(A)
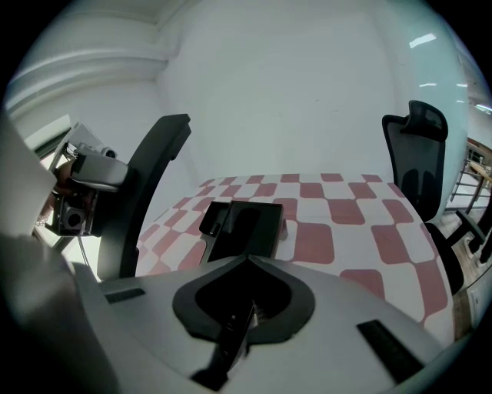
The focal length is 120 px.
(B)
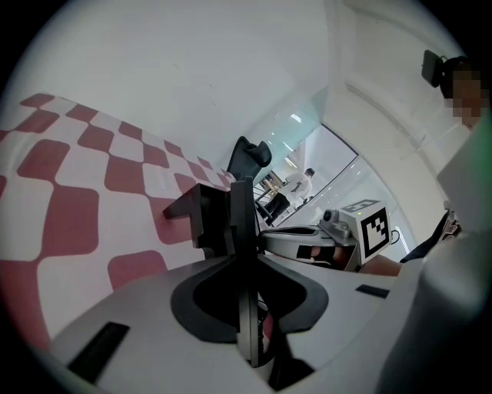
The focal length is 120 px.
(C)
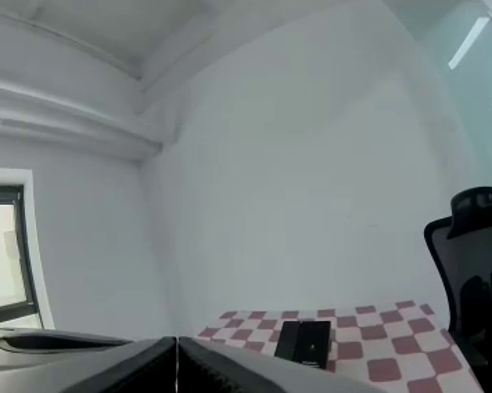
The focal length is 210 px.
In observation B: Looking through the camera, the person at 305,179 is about 227.7 cm away.
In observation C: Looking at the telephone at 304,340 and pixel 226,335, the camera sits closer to the telephone at 304,340.
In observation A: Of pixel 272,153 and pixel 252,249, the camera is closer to pixel 252,249.
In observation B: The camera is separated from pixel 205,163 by 44.2 cm.
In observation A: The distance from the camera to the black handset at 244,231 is 12.5 cm.
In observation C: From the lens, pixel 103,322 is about 102.4 cm away.
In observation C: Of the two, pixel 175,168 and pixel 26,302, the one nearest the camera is pixel 26,302.
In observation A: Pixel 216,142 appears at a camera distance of 105.9 cm.
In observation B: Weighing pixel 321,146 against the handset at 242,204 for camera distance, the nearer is the handset at 242,204.
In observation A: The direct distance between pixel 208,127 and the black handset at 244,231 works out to 119.3 cm.
